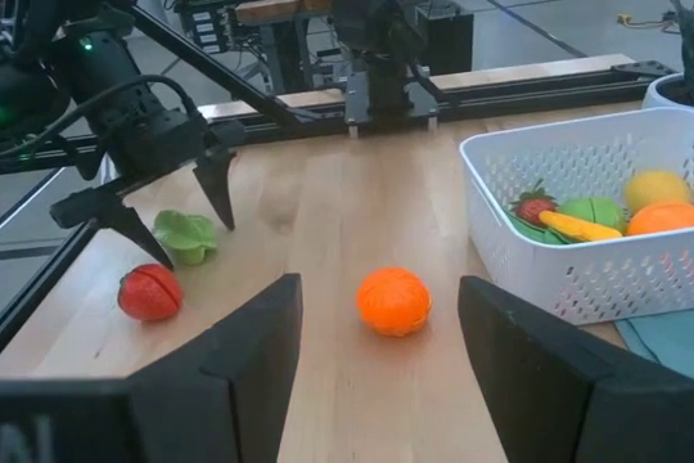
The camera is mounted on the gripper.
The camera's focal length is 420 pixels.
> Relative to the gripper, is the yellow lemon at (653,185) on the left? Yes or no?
No.
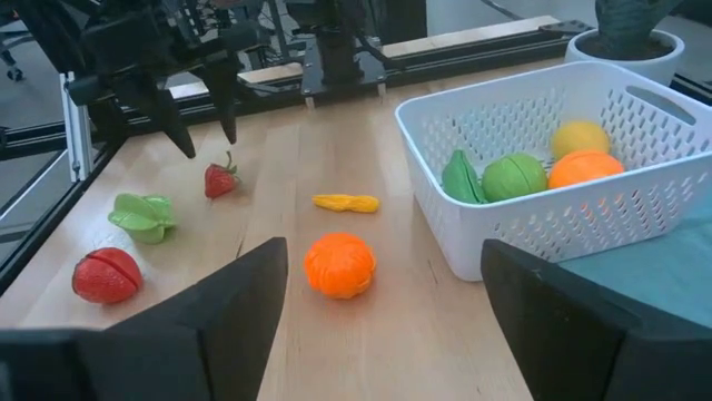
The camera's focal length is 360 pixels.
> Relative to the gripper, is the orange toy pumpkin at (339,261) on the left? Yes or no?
Yes.
